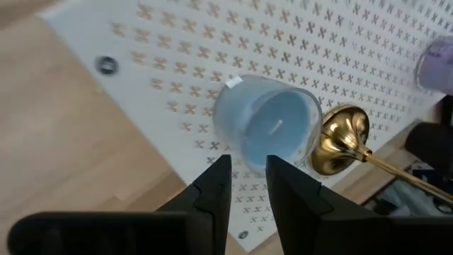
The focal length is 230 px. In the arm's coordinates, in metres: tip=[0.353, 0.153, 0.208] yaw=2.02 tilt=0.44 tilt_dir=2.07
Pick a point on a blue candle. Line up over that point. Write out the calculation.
Blue candle: at (265, 127)
Where the gripper would land: (211, 136)
Offset right in the picture ≈ 0.017 m
Offset up in the picture ≈ 0.014 m
Picture right, in the arm's axes = (cos(yaw), sin(yaw)) = (cos(2.02), sin(2.02)) = (-0.434, 0.901)
Picture up, in the arm's axes = (-sin(yaw), cos(yaw)) = (-0.901, -0.434)
Move = offset right × picture right + offset up × picture up = 0.017 × (-0.434, 0.901) + 0.014 × (-0.901, -0.434) = (-0.020, 0.009) m
Target = tip + move = (0.353, 0.153) + (-0.020, 0.009) = (0.333, 0.162) m
Length of the move = √((-0.020)² + 0.009²) = 0.022 m
Lined up already (within 0.02 m)? 0.022 ≥ 0.02, so no
